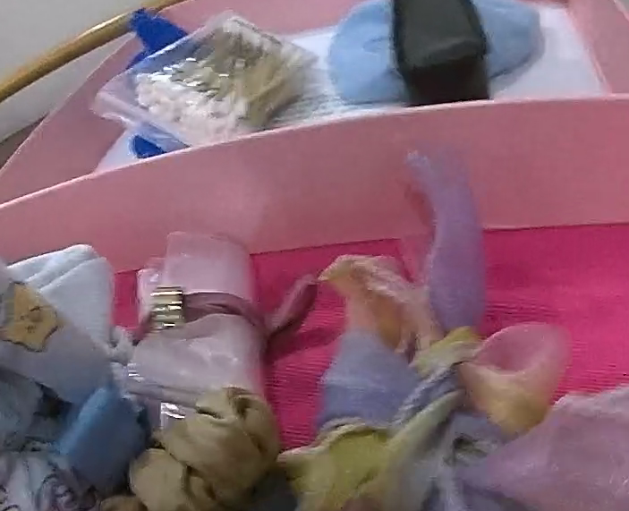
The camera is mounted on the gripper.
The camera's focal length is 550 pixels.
Query: Hey, which is nearer the camera, the black oblong case at (433,18) or the metal clip at (168,310)?
a) the metal clip b) the black oblong case
Result: a
Query: What's the camera's distance to the tan fabric scrunchie at (205,461)?
a) 11.0in b) 4.0in c) 18.0in d) 6.6in
Result: b
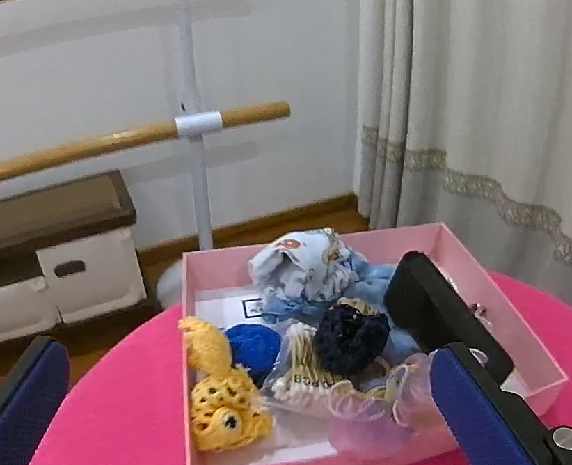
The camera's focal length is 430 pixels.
Query: Hey, which is nearer the camera, the sheer pouch at (375,420) or the black case at (445,319)?
a) the sheer pouch b) the black case
Result: a
Query: What's the camera's distance to the patterned cloth at (302,266)?
a) 26.5in b) 14.8in c) 8.2in d) 47.4in
Result: b
